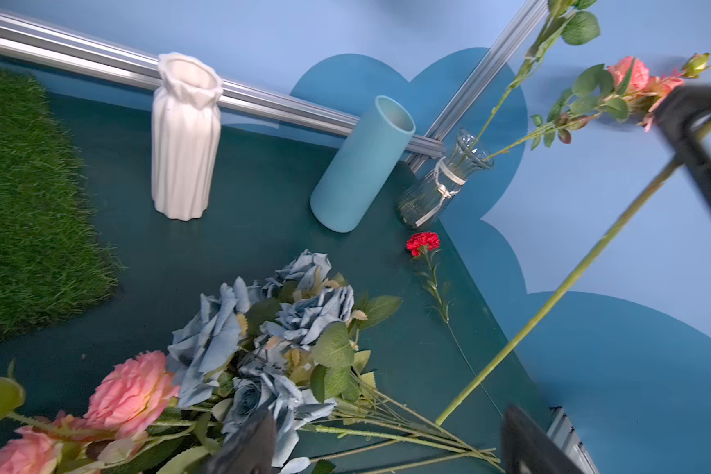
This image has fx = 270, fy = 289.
Q: If the blue vase and the pink rose seen at (132, 395) were lined up directly in front of the lens without changing how far each is from it, which would be at least partly hidden, the blue vase or the pink rose seen at (132, 395)?
A: the blue vase
Q: Splitting the picture with one vertical line so the pink rose seen at (132, 395) and the blue vase land on different sides, which side gets the pink rose seen at (132, 395): left or right?
A: left
Q: Scanning the picture left to right like English text, which would you reach first, the blue vase or the pink rose seen at (132, 395)?
A: the pink rose
